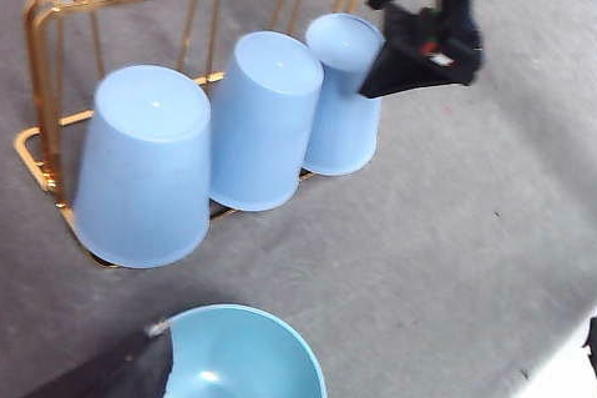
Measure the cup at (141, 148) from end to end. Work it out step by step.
True size ~ 12.8 cm
Edge pixels: (140, 267), (143, 65)
Size in pixels = sqrt((143 - 140)**2 + (267 - 65)**2) = 202 px
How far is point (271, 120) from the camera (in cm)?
35.8
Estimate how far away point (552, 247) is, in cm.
58.3
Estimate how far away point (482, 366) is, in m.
0.474
